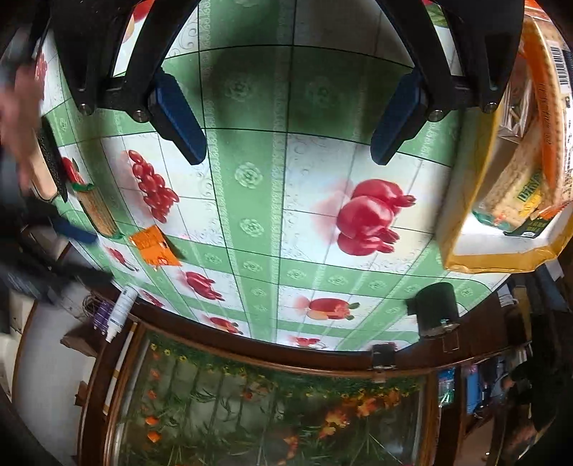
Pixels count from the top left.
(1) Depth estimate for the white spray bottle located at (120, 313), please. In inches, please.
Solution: 16.6 in
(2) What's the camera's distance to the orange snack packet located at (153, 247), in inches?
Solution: 10.0 in
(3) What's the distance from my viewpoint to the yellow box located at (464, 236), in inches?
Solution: 5.9 in
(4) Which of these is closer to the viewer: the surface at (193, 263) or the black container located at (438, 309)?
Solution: The black container located at (438, 309)
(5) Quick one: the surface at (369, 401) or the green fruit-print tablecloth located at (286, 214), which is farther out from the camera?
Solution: The surface at (369, 401)
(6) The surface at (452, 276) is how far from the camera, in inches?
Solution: 8.3 in
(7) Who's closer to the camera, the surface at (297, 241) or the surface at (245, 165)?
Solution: The surface at (245, 165)
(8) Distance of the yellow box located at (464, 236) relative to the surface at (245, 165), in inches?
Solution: 7.8 in
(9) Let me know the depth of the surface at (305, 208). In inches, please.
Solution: 7.1 in
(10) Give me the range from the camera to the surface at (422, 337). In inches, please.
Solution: 8.6 in
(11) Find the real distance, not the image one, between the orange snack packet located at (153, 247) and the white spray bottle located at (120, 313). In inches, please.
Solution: 14.7 in
